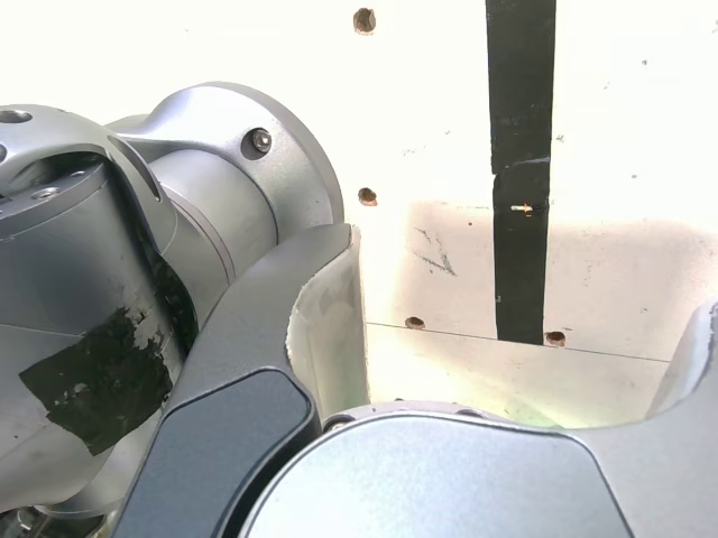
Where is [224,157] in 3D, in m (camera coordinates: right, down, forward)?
(-0.053, -0.045, 0.176)

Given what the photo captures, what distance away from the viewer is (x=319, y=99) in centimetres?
17.2

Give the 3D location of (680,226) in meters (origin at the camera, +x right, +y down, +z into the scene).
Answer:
(0.111, -0.015, 0.148)

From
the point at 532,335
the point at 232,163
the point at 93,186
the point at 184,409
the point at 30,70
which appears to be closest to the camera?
the point at 184,409

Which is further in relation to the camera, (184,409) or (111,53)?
(111,53)

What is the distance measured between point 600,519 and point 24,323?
0.114 meters

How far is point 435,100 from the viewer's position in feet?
0.511

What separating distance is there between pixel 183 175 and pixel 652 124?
0.160 m

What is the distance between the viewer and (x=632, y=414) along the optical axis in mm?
200

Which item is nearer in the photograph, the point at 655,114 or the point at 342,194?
the point at 655,114

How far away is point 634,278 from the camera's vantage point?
16.4 cm

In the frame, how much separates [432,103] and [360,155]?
0.036m

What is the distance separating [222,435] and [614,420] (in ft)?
0.679

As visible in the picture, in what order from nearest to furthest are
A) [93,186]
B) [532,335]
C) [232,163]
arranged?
[93,186], [232,163], [532,335]

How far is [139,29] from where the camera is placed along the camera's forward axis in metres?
0.186

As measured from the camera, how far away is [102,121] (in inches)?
8.84

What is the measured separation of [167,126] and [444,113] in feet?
0.373

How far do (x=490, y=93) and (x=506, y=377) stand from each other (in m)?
0.136

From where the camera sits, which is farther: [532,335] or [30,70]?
[30,70]

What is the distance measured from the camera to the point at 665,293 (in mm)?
163

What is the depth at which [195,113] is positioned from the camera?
0.588 feet

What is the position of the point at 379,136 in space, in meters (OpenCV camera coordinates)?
(0.009, -0.052, 0.171)

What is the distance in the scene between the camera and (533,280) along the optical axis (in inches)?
7.13
